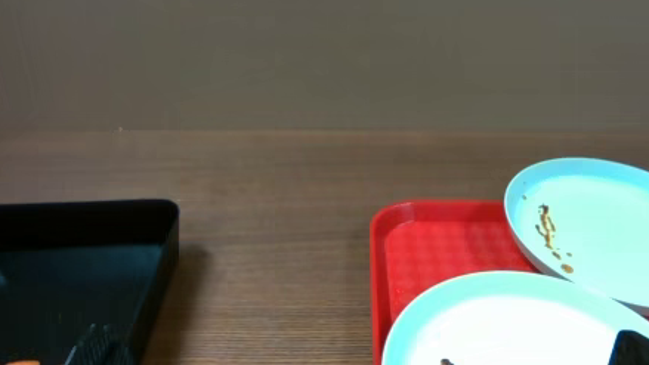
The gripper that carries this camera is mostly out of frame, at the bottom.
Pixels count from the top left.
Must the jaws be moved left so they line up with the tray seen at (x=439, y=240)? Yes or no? No.
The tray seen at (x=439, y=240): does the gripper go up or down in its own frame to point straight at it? down
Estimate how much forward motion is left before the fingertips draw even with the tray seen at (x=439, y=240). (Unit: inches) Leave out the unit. 11.0
